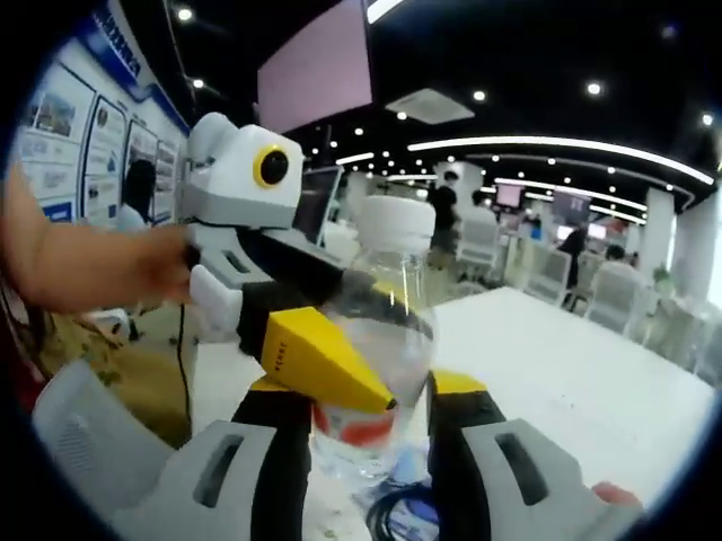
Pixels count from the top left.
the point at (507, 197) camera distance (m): 2.90
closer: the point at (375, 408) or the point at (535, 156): point at (375, 408)
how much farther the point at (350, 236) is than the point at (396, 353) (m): 1.93
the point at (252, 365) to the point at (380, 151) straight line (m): 5.23
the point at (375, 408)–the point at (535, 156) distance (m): 5.46
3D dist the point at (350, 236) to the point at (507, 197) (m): 2.43
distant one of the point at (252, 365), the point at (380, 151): point at (380, 151)
